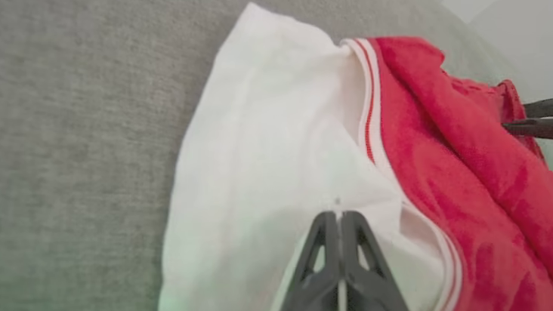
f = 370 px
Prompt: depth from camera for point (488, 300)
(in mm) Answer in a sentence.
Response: In camera coordinates, point (488, 300) has a depth of 151 millimeters.

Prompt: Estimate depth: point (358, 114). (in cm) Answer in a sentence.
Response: From the lens, point (358, 114) is about 15.7 centimeters away.

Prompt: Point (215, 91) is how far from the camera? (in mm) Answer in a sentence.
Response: From the viewpoint of this photo, point (215, 91) is 126 millimeters away.

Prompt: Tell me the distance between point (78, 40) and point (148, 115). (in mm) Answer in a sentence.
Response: Measured in 3D, the distance from point (78, 40) to point (148, 115) is 28 millimeters.

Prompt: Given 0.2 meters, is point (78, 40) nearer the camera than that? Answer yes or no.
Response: Yes.

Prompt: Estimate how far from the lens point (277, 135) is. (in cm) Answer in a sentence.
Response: The distance between the lens and point (277, 135) is 12.8 centimeters.

